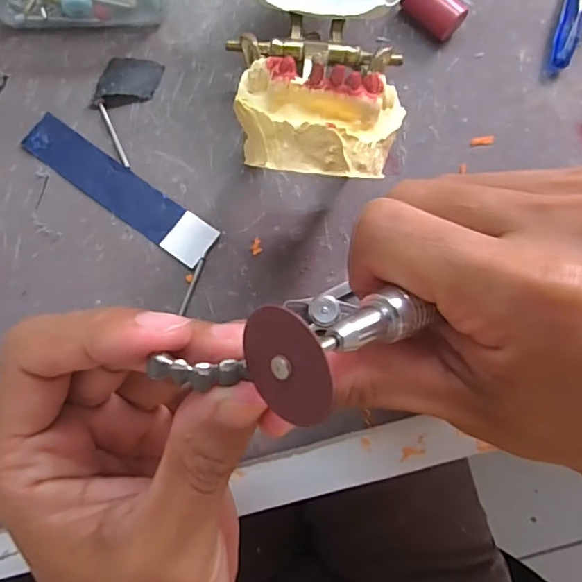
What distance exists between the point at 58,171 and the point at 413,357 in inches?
7.02

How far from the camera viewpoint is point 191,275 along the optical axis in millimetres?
216

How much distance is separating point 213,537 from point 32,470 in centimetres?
5.2

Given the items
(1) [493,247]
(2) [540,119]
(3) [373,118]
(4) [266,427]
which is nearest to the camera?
(1) [493,247]

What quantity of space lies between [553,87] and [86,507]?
0.899 ft

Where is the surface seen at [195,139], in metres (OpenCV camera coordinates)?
(-0.047, -0.073, 0.232)

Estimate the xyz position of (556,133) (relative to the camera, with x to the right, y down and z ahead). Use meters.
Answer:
(0.126, -0.077, 0.252)

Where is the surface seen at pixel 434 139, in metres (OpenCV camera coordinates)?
(0.067, -0.074, 0.245)

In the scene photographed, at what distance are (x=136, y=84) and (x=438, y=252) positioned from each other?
0.18 meters

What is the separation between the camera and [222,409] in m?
0.12

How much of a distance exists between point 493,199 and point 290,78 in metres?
0.07

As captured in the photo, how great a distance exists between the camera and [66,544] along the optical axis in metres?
0.13

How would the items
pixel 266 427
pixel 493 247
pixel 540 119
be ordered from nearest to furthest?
pixel 493 247
pixel 266 427
pixel 540 119

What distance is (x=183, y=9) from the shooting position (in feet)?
0.81

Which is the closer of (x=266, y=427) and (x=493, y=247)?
(x=493, y=247)

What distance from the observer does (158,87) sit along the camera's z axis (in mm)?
235

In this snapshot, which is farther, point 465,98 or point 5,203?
point 465,98

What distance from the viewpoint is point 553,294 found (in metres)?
0.11

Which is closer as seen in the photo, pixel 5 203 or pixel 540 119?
pixel 5 203

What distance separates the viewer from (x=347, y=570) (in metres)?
0.41

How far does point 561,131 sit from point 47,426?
25.7cm

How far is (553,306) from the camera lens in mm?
114

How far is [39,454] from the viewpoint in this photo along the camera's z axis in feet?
0.44
